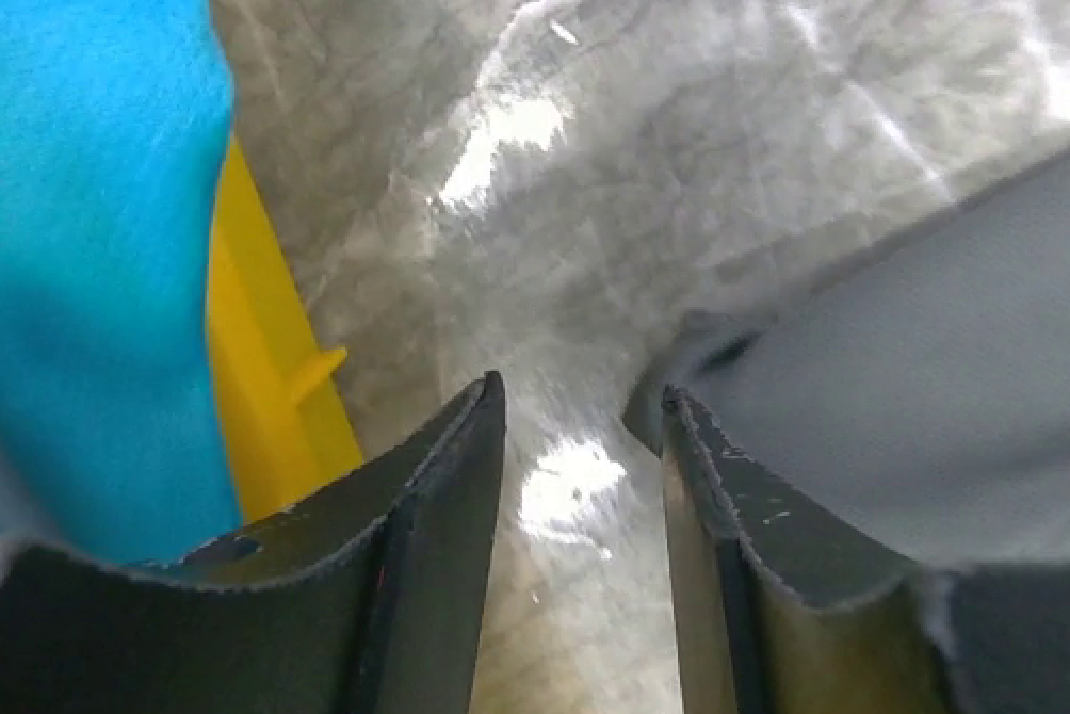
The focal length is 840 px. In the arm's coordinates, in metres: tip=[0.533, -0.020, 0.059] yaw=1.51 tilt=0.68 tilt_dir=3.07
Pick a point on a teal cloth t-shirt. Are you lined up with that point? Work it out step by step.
Teal cloth t-shirt: at (67, 107)
Spot straight below the gripper: (589, 346)
Offset right in the image: about -0.047 m
Offset up in the image: about 0.049 m
Image right, in the arm's axes = (cos(yaw), sin(yaw)) = (cos(1.51), sin(1.51)) = (0.061, 0.998)
Image up, in the arm's axes = (-sin(yaw), cos(yaw)) = (-0.998, 0.061)
Move = offset right * image right + offset up * image up = -0.047 * (0.061, 0.998) + 0.049 * (-0.998, 0.061) = (-0.052, -0.044) m
New position = tip + move = (0.533, -0.020) + (-0.052, -0.044) = (0.481, -0.064) m
Distance to move = sqrt((-0.052)^2 + (-0.044)^2) = 0.068 m
Lined up (within 0.02 m)? 0.068 >= 0.02, so no
